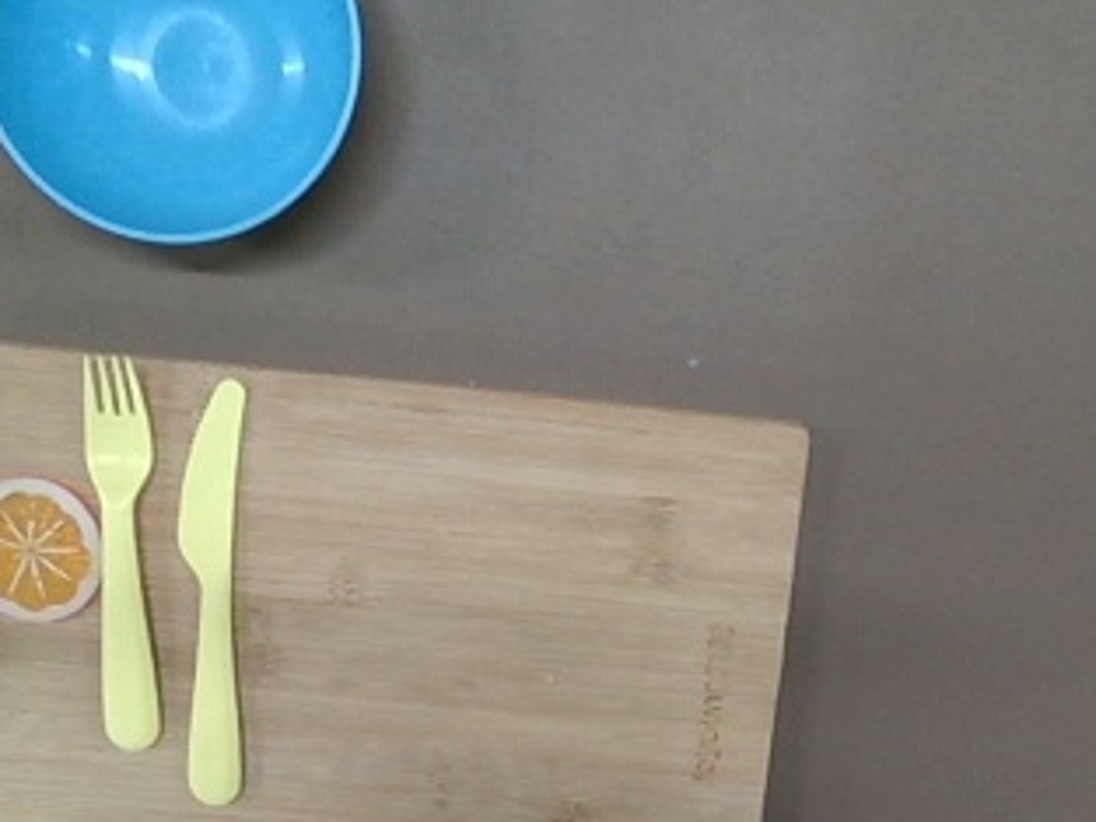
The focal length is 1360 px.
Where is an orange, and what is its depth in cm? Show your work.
Pixel: (26, 529)
Edge pixels: (29, 477), (29, 620)
Size in pixels = 620 - 477 = 143 px
True size ≈ 5.7 cm
Distance = focal length × true size / size in pixels = 1360 × 5.7 / 143 = 54.2 cm
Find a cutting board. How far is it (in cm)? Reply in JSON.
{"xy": [509, 603], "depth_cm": 54.9}
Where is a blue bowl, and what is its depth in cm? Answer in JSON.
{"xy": [166, 50], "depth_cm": 50.2}
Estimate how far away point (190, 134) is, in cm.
50.8
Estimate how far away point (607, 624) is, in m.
0.552
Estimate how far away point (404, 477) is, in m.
0.537
